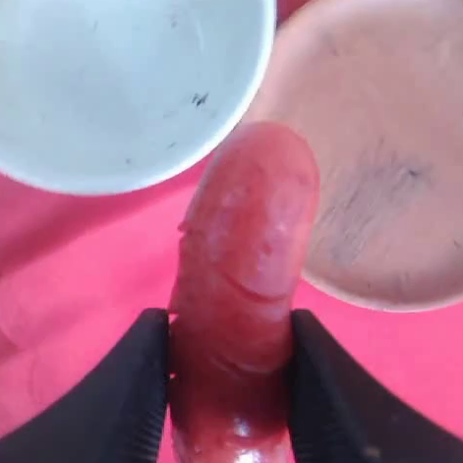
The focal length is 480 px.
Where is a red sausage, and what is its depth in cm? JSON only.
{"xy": [247, 226], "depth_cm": 9.7}
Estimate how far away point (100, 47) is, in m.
0.223
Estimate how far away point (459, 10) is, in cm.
22.5
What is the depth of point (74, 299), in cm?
21.9
